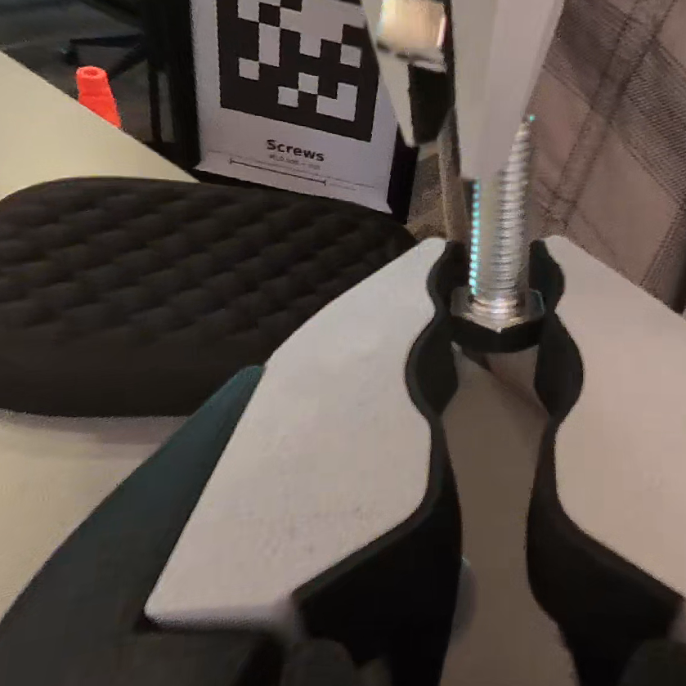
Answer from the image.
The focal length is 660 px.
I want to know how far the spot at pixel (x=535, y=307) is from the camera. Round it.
4 inches, roughly.
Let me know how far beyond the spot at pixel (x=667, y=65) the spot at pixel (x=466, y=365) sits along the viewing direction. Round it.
I'd say 5 inches.
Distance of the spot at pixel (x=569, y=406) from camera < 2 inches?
No
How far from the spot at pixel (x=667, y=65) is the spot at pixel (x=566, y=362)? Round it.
My estimate is 5 inches.
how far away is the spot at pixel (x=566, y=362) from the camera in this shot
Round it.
The camera is 4 inches from the spot at pixel (x=566, y=362).
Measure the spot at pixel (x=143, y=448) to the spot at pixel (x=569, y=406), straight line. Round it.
I get 7 inches.
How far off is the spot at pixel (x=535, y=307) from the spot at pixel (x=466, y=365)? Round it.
I get 7 inches.
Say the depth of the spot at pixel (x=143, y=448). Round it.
10 inches.
